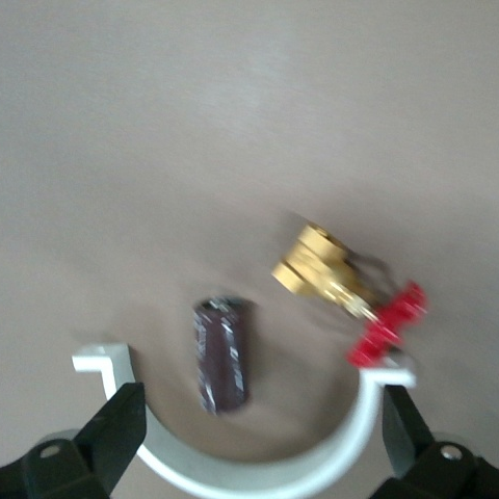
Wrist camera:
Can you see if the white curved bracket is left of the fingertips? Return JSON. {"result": true}
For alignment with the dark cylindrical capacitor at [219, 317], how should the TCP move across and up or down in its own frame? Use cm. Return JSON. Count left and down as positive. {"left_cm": 2.8, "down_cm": -2.2}
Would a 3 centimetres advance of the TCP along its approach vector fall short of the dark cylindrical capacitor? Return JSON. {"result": true}
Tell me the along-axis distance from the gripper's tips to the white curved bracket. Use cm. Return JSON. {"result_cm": 7.9}
